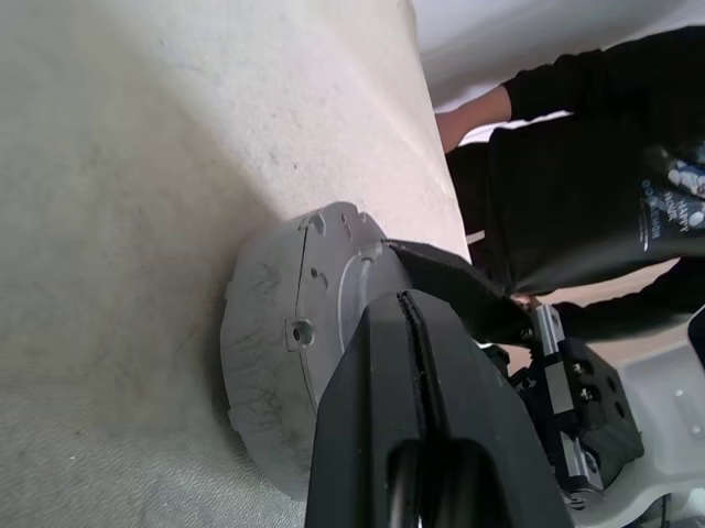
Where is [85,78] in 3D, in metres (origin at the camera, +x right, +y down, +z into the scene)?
(-0.064, -0.045, 0.102)

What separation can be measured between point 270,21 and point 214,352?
0.539 ft

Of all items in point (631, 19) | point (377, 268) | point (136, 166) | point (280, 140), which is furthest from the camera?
point (631, 19)

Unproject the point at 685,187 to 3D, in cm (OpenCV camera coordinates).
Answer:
(52.2, -12.6, 67.0)

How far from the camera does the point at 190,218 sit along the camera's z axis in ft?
0.407

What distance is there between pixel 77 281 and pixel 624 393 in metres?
0.178

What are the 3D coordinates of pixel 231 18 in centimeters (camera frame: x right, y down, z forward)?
(-4.9, -10.1, 17.3)

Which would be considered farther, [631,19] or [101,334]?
[631,19]

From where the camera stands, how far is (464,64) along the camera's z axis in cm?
82.8

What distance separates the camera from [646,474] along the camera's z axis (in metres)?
0.149

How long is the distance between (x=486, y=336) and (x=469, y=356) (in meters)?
0.111

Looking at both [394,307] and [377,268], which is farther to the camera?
[377,268]

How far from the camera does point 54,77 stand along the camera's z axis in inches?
3.71

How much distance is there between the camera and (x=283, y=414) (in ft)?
0.319

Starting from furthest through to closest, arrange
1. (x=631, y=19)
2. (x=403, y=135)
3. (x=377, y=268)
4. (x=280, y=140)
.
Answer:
(x=631, y=19) → (x=403, y=135) → (x=280, y=140) → (x=377, y=268)

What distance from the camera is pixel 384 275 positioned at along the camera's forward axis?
0.141 metres

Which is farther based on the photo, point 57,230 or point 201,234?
point 201,234

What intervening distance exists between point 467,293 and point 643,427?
7.8 centimetres

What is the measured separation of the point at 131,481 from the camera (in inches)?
3.49

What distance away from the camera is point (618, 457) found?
0.485ft

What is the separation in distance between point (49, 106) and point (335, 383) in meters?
0.085

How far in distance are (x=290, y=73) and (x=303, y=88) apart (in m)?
0.012

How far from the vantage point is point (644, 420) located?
0.506ft
